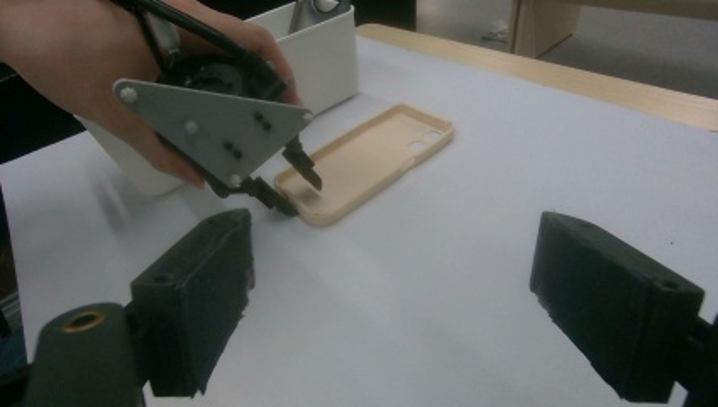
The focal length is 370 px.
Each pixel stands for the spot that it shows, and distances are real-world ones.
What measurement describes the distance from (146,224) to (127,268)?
0.161ft

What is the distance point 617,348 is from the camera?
0.071 metres

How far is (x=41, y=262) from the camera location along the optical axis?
0.313 metres

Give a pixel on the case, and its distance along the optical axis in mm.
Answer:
(373, 156), 348 mm

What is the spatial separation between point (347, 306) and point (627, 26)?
2500mm

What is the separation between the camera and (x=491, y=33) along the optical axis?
2173 mm

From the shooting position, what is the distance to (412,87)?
1.425 ft

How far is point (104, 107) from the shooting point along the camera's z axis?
20.4 centimetres

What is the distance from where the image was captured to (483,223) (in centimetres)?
27.2

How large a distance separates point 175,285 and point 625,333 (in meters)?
0.082

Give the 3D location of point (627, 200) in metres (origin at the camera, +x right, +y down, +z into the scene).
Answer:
(0.195, -0.002, 0.265)

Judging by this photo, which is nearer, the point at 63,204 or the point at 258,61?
the point at 258,61

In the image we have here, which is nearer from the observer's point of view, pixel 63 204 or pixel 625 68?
pixel 63 204

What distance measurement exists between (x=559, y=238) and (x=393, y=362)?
15.0 cm

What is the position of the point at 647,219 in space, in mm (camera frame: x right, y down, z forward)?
(199, 11, 251)

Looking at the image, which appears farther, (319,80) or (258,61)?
(319,80)

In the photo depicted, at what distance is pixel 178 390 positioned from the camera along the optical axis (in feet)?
0.224

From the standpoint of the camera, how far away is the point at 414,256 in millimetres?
259
